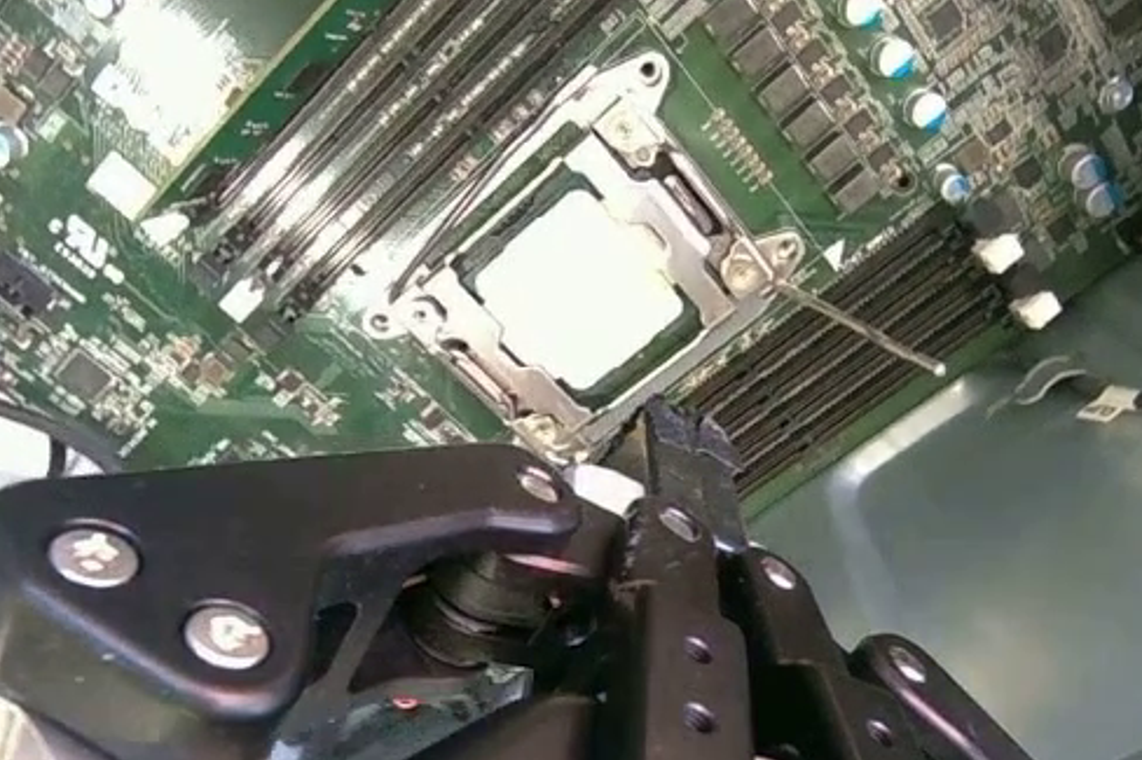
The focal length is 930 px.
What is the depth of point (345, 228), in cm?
23.3
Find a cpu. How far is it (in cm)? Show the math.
Pixel: (579, 288)
Edges: (531, 224), (635, 369)
Size in the image = √((635 − 531)² + (369 − 224)²) = 178 px
Real size ≈ 4.7 cm
Distance from the camera = focal length × real size ÷ size in the image = 930 × 4.7 ÷ 178 = 24.6 cm
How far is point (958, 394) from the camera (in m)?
0.262
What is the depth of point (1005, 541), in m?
0.219
